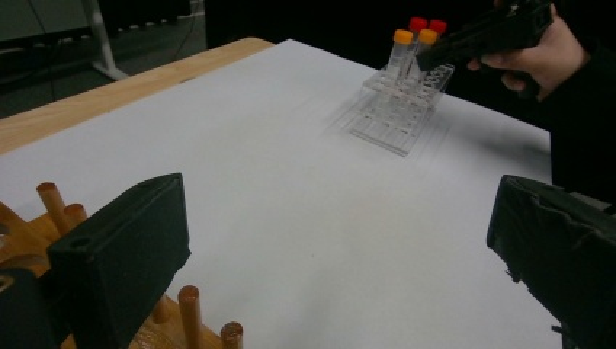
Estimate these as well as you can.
the surface at (419, 106) observed depth: 36.0 cm
the surface at (353, 192) distance from viewpoint: 33.3 cm
the surface at (467, 114) observed depth: 50.8 cm
